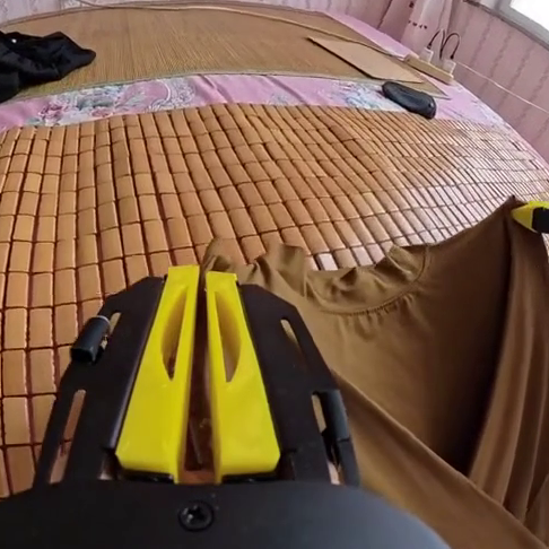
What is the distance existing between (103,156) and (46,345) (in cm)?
24.1

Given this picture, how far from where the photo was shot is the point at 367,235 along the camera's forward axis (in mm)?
355

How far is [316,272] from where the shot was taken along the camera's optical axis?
0.30 metres

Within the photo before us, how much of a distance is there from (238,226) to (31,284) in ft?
0.67

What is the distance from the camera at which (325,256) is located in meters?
0.32

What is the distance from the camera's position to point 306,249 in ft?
1.05

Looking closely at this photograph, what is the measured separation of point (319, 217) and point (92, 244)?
9.39 inches

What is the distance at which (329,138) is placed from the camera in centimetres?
46.0

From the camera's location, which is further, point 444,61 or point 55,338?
point 444,61

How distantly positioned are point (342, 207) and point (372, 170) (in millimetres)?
111

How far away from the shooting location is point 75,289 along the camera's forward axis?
0.23 meters

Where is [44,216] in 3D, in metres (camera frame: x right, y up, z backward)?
(-0.225, 0.058, -0.255)

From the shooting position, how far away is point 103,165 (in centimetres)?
31.8

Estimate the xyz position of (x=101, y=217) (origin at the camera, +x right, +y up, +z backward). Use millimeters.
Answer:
(-169, 57, -277)

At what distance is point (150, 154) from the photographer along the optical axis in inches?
13.62

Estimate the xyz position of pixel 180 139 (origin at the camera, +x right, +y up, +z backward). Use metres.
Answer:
(-0.117, 0.176, -0.376)

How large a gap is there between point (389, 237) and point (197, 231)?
218mm

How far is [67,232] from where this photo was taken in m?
0.26

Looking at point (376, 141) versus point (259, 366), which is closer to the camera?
point (259, 366)

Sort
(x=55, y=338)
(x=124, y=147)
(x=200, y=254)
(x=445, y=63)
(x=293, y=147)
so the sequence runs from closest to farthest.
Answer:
(x=55, y=338) < (x=200, y=254) < (x=124, y=147) < (x=293, y=147) < (x=445, y=63)

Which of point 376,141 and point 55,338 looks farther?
point 376,141

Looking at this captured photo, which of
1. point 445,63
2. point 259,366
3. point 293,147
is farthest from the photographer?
point 445,63

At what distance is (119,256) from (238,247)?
0.370ft
